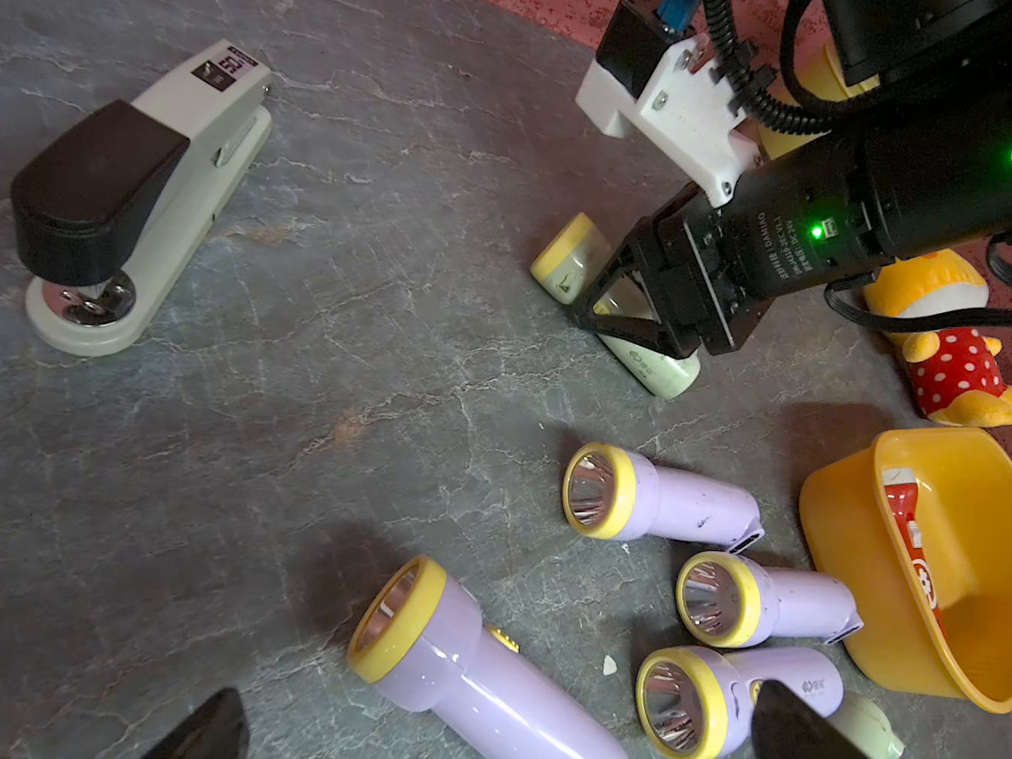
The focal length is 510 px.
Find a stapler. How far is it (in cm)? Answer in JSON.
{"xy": [120, 196], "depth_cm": 16.3}
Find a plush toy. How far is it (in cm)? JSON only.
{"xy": [961, 392], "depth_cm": 49.1}
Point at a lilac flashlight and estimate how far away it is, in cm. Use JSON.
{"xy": [442, 662], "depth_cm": 17.6}
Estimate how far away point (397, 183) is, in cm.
30.1
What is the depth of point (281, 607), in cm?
19.6
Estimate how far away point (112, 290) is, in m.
0.198
